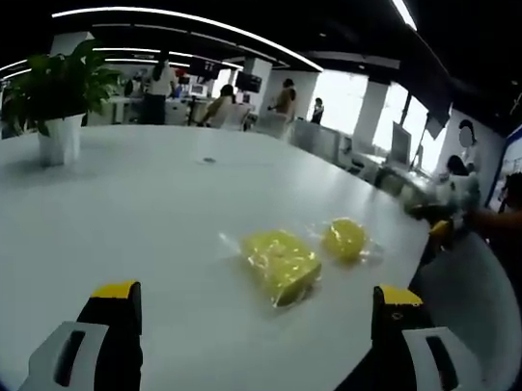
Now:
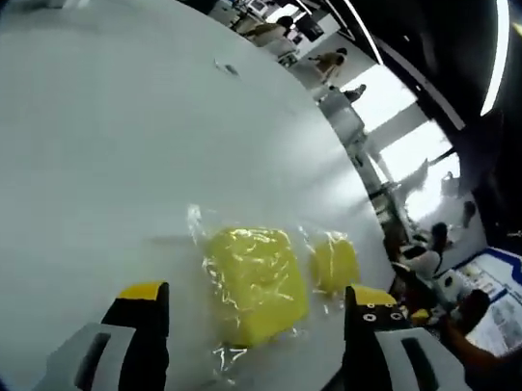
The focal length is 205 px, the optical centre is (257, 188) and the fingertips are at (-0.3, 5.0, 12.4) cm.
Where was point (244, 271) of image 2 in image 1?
[265, 252]
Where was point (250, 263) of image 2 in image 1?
[269, 248]
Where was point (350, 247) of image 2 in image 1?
[353, 223]
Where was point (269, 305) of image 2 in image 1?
[289, 265]
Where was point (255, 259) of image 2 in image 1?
[270, 245]
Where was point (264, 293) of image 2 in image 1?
[283, 260]
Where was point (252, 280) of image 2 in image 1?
[272, 256]
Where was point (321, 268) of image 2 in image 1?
[332, 245]
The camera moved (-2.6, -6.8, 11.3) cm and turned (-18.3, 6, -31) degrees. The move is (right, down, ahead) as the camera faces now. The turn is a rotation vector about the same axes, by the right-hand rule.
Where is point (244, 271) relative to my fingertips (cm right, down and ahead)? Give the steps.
Match in image 1: (265, 252)
Lens distortion: small
Without the rotation = (265, 252) rotated by (18.3, -6, 31) degrees = (229, 177)
Disparity in y = 177 - 271 = -94 px
Pixels from centre = 177 - 188 = -11 px
Depth = (focal length * move down - pixels from centre * move ahead) / disparity = (205 * (-6.8) - (-11) * 11.3) / (-94) = (-1394 - (-124.3)) / (-94) = -1269.7 / (-94) = 13.5 cm
Right of the camera ~ -0.9 cm
Down from the camera ~ 5.8 cm
Offset = (right, down, depth) - fingertips = (-0.9, 5.8, 13.5) - (-0.3, 5.0, 12.4) = (-0.6, 0.8, 1.1) cm
Would the fingertips close on that exact spot? maybe
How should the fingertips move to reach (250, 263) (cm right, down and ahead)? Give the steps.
Match in image 1: (269, 248)
Lens distortion: small
Without the rotation = (269, 248) rotated by (18.3, -6, 31) degrees = (234, 176)
Disparity in y = 176 - 263 = -87 px
Pixels from centre = 176 - 188 = -12 px
Depth = (focal length * move down - pixels from centre * move ahead) / disparity = (205 * (-6.8) - (-12) * 11.3) / (-87) = (-1394 - (-135.6)) / (-87) = -1258.4 / (-87) = 14.5 cm
Right of the camera ~ -0.5 cm
Down from the camera ~ 5.5 cm
Offset = (right, down, depth) - fingertips = (-0.5, 5.5, 14.5) - (-0.3, 5.0, 12.4) = (-0.2, 0.5, 2.1) cm
Would the fingertips close on that exact spot? no
